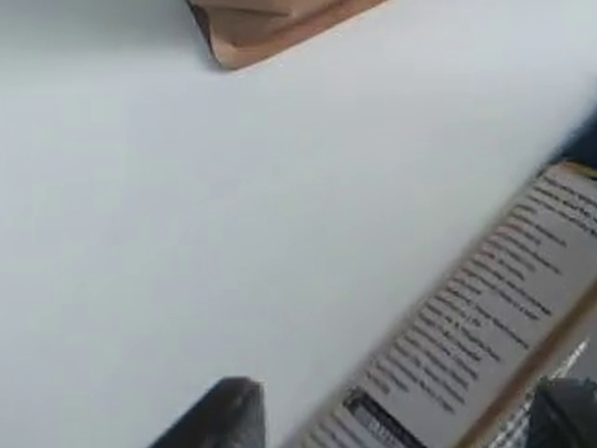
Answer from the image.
<question>How far does the point at <341, 185> lie from the point of view of this shot? Reply in plain English.</question>
<answer>Its depth is about 36.4 cm.</answer>
<question>How far does the point at <327, 59> lie from the point of view of this shot? Reply in plain English.</question>
<answer>Its depth is about 39.2 cm.</answer>
<question>How far does the point at <269, 437> lie from the point of view of this shot? Reply in plain English.</question>
<answer>Its depth is about 32.7 cm.</answer>
<question>How far does the point at <406, 137> lie from the point of view of this shot? Reply in plain English.</question>
<answer>Its depth is about 36.6 cm.</answer>
<question>How far does the point at <529, 74> lie from the point of view of this shot? Reply in plain English.</question>
<answer>Its depth is about 36.6 cm.</answer>
<question>How far does the point at <52, 32> lie from the point of view of this shot? Reply in plain English.</question>
<answer>Its depth is about 43.2 cm.</answer>
